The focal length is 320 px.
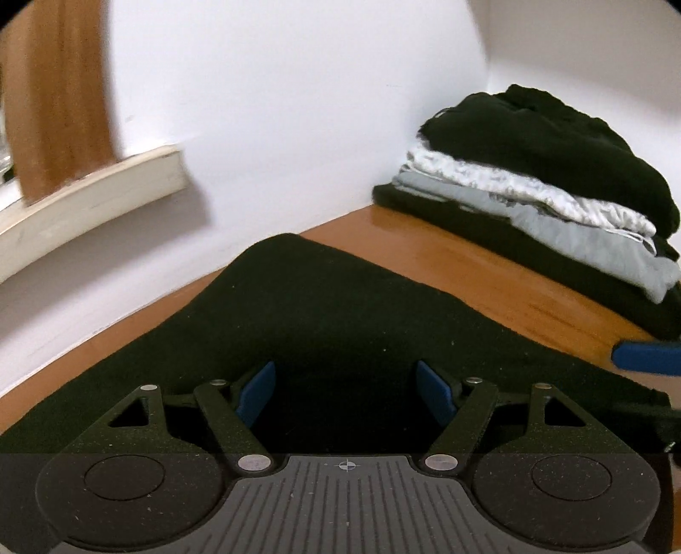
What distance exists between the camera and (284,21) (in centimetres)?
19.5

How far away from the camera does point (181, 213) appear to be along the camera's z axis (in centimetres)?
21.7

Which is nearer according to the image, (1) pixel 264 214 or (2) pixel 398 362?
(2) pixel 398 362

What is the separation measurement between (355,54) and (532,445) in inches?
13.54

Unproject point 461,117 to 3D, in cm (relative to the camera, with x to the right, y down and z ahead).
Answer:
(13.9, -21.0, 33.5)

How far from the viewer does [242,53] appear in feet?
0.617

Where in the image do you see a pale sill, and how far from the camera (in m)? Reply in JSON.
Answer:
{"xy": [107, 188], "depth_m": 0.140}

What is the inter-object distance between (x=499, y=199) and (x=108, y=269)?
36.7 centimetres

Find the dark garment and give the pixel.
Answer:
(324, 307)

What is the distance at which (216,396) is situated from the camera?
3.36 inches

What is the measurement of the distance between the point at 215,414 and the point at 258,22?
0.270m

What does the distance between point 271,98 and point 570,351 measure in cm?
29.8

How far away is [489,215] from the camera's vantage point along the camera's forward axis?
0.308 meters

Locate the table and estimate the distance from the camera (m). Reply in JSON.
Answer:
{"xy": [460, 273], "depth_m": 0.255}

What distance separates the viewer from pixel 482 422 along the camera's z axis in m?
0.069

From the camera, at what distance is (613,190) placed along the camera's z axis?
0.234 meters

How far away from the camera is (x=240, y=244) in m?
0.270

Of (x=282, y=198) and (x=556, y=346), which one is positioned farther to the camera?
(x=282, y=198)

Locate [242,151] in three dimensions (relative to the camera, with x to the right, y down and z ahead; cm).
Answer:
(-8.6, -11.1, 23.2)

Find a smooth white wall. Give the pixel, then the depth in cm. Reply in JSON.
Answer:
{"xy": [277, 107], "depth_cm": 23.5}

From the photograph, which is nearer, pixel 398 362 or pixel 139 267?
pixel 398 362
